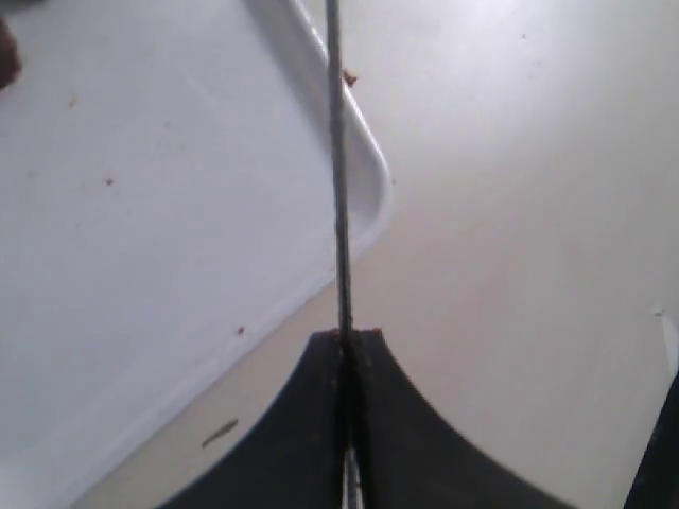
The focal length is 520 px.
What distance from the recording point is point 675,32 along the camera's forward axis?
441mm

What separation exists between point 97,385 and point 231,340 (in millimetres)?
45

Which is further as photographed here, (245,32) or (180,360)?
(245,32)

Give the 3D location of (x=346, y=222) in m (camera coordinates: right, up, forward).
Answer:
(0.004, 0.004, 0.225)

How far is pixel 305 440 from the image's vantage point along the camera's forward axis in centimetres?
7.4

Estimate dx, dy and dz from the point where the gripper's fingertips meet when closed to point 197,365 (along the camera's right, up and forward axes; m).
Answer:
(-0.050, -0.015, 0.063)

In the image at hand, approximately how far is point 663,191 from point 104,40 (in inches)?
14.95

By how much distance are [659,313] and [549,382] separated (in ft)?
0.422

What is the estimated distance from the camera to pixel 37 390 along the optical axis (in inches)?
6.15

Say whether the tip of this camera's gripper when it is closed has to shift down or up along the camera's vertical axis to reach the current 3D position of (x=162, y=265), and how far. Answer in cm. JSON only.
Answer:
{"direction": "up", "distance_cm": 2.0}

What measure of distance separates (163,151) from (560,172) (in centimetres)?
23.9

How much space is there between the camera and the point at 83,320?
0.543 ft

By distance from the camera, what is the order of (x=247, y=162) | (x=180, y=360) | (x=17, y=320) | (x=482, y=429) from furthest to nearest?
(x=482, y=429) > (x=247, y=162) > (x=180, y=360) > (x=17, y=320)

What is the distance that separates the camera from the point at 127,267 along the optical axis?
0.175m

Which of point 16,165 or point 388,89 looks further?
point 388,89

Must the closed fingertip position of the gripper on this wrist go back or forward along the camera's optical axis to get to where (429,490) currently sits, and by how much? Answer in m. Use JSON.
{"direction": "back", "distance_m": 0.059}

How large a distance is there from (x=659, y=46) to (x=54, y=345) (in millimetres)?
466

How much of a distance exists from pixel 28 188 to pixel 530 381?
0.805 ft

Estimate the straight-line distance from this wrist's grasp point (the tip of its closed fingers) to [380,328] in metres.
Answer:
0.111

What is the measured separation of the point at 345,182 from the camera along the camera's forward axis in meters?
0.229

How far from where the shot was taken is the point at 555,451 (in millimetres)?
278

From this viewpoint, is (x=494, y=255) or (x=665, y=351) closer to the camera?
(x=494, y=255)

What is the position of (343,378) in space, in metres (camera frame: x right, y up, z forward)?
(0.001, -0.028, 0.101)

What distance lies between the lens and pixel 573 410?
291 millimetres

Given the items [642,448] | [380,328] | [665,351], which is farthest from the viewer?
[665,351]

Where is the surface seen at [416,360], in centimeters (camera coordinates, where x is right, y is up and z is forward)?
(3.6, -5.9, 23.7)

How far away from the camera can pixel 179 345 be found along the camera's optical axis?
18.0cm
